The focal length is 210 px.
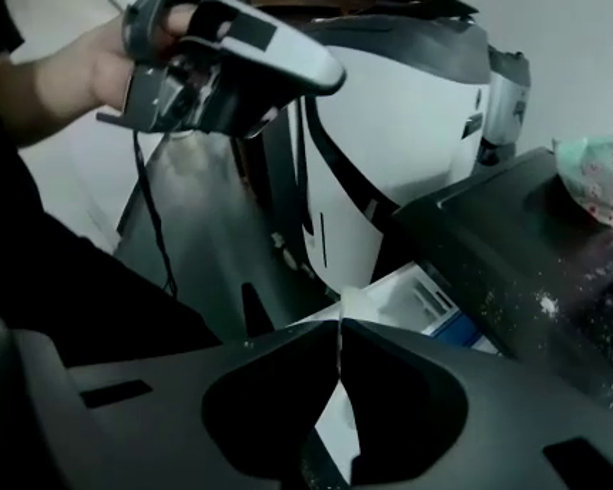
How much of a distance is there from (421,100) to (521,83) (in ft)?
2.758

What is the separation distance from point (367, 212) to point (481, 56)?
1.512 feet

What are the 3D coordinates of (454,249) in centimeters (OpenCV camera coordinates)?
(12.7, 0.7, 16.1)

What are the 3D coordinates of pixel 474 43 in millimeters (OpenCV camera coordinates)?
(322, -396, 233)

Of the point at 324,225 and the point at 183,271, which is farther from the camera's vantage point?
the point at 183,271

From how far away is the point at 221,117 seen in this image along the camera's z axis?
158 millimetres

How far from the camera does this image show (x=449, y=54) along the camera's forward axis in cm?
23.2

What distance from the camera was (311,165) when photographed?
1.744 feet

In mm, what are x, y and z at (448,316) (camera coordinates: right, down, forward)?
(133, 74, 178)

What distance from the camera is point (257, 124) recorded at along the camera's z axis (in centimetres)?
16.4

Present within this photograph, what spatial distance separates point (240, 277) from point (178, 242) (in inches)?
23.82

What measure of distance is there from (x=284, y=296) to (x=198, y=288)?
1.686 feet

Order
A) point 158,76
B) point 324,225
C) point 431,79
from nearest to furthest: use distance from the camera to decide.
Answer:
point 158,76, point 431,79, point 324,225

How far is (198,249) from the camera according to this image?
138.5 centimetres

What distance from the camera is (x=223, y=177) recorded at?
6.321ft

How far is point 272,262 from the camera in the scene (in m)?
1.244

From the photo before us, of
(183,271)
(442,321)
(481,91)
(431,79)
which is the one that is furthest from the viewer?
(183,271)

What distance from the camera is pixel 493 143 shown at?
2.186 ft

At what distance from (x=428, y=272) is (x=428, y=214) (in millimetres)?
59

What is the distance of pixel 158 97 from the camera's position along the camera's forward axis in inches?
4.50

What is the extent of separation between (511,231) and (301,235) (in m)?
0.716

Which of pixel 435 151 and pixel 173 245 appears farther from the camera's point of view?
pixel 173 245

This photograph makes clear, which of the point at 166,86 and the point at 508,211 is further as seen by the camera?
the point at 508,211
